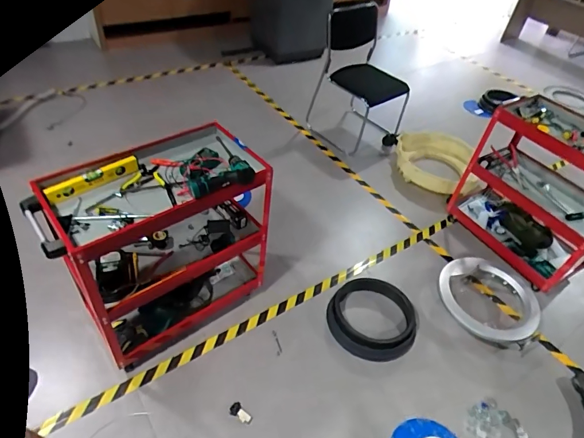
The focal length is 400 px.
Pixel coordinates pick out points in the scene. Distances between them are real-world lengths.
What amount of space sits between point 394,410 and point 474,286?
739mm

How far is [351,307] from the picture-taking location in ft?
5.704

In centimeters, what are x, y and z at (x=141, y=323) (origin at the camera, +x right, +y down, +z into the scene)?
(-57.7, 40.1, 152.6)

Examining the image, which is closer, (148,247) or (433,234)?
(148,247)

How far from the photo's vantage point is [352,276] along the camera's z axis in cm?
188.1

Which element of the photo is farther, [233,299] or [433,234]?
[433,234]

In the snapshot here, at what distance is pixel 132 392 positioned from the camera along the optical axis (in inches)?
55.18

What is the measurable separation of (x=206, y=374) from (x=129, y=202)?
27.84 inches

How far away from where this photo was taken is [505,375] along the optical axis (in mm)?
1583

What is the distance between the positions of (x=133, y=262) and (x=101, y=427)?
0.551 meters

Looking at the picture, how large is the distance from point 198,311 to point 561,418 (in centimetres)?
140.1

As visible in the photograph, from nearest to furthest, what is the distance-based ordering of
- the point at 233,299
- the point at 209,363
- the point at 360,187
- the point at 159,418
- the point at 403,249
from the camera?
the point at 159,418 → the point at 209,363 → the point at 233,299 → the point at 403,249 → the point at 360,187

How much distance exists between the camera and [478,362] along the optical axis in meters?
1.621

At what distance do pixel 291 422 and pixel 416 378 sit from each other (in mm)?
521

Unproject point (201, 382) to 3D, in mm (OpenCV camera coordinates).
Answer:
(-330, 598, 1453)

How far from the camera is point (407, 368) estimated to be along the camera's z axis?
62.08 inches

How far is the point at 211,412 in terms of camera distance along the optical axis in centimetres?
139.3

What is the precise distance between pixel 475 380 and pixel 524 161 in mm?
1122

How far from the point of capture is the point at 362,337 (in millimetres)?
1642

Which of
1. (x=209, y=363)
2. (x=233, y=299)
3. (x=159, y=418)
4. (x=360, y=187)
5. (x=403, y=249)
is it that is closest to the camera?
(x=159, y=418)

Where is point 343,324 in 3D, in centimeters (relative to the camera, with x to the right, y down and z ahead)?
(22.0, 44.8, 168.3)

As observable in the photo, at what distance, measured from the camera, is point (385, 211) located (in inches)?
87.66

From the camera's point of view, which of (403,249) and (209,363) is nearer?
(209,363)
